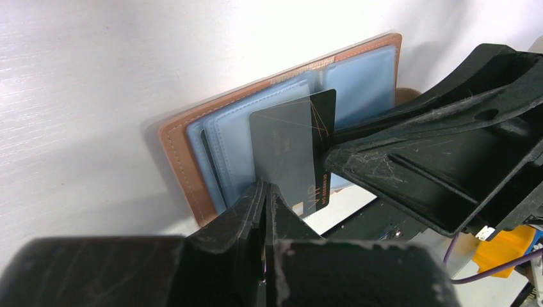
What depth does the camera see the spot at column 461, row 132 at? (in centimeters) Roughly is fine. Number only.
13

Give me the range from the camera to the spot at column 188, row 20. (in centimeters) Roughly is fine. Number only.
11

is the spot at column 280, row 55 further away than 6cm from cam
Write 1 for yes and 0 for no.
1

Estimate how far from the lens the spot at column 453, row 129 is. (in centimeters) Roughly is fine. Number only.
13

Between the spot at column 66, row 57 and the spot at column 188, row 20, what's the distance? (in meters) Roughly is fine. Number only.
0.04

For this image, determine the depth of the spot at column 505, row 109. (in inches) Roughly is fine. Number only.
5

